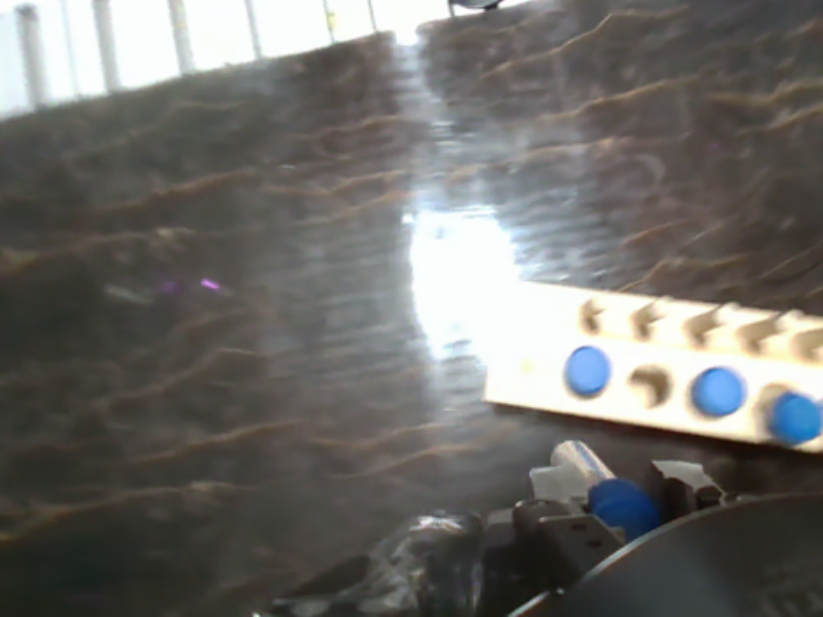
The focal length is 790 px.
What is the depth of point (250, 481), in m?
0.443
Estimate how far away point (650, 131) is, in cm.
45.5
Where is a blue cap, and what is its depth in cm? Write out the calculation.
Position in the image: (717, 387)
Edge pixels: (700, 410), (737, 373)
Size in pixels = √((737 - 700)² + (410 - 373)²) = 52 px
Real size ≈ 2.2 cm
Distance = focal length · real size / size in pixels = 790 · 2.2 / 52 = 33.4 cm
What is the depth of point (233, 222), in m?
0.456
